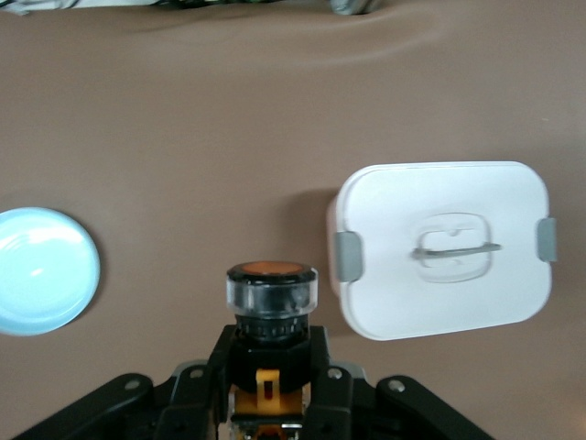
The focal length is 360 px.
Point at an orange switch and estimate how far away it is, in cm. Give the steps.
Pixel: (271, 302)
Opposite edges: (226, 290), (317, 290)
Size in the image = 317 - 226 = 91 px
Physical size ≈ 3.4 cm
Depth = focal length * physical size / size in the image = 360 * 3.4 / 91 = 13.5 cm
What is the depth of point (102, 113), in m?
0.546
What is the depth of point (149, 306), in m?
0.562
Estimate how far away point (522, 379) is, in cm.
68.9
